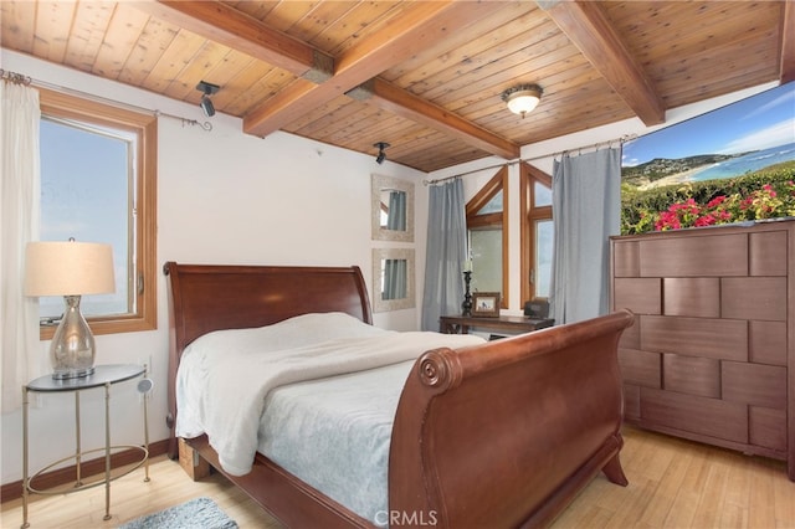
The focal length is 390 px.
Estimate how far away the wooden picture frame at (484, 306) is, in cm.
408.2
